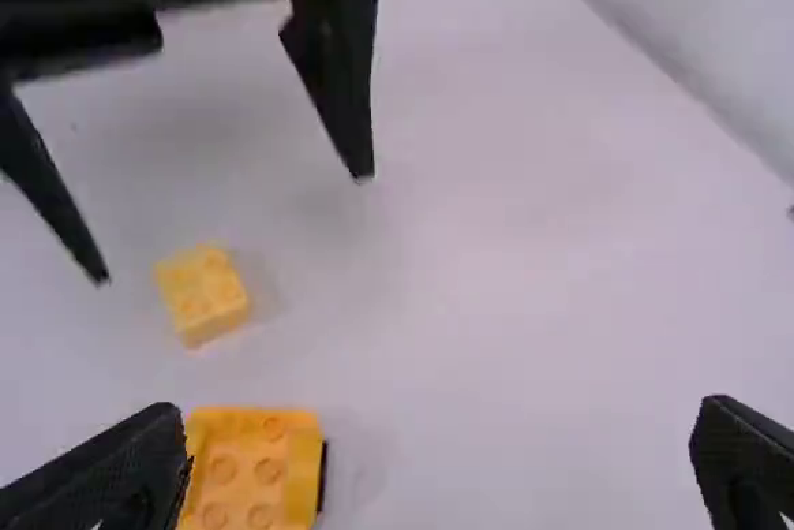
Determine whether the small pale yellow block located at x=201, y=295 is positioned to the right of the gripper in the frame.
No.
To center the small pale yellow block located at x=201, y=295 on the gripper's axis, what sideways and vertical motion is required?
4.2 inches left, 2.2 inches down.
